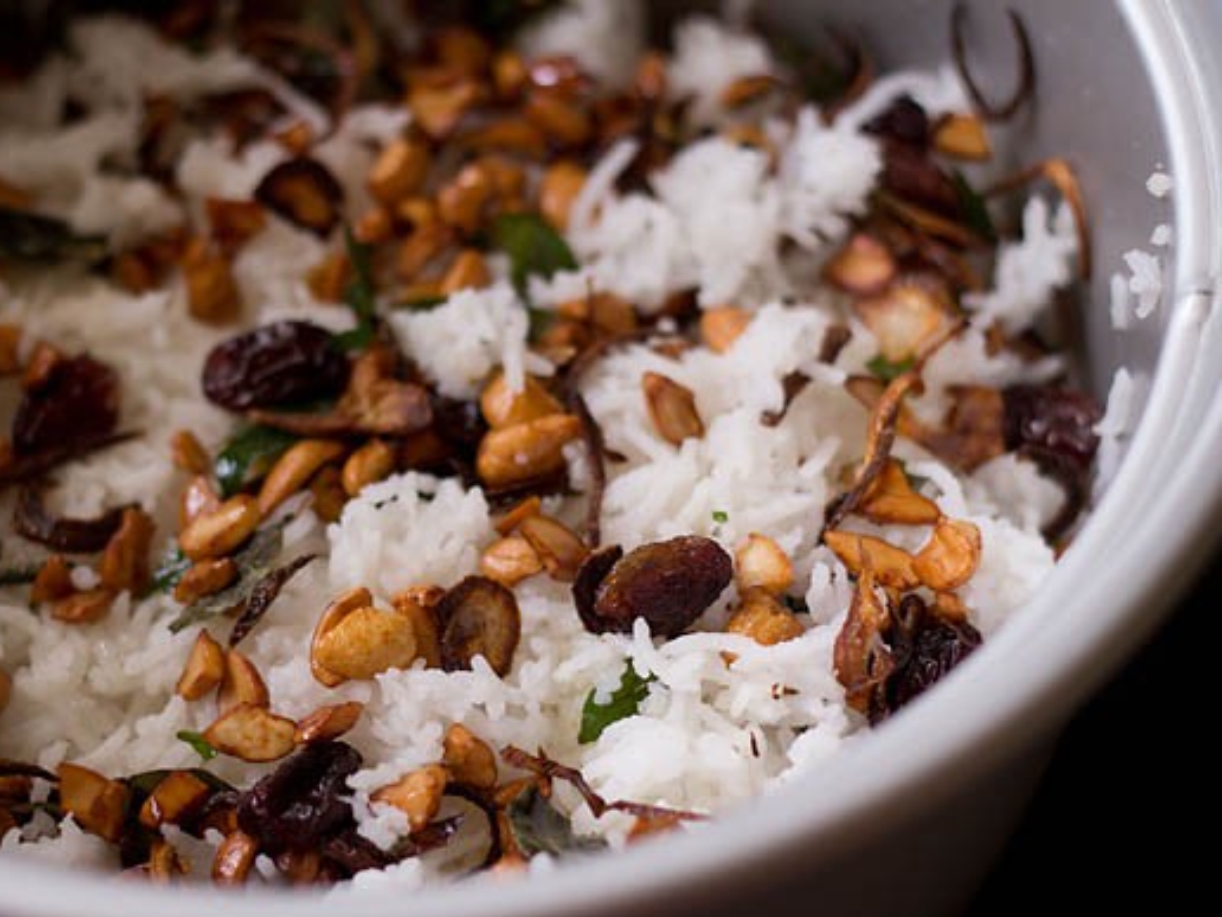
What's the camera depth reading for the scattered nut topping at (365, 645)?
33.2 cm

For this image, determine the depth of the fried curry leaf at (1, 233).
39.1 cm

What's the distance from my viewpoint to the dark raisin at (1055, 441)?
35.7 cm

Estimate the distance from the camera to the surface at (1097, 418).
35.5 cm

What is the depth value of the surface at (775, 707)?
32.3 cm

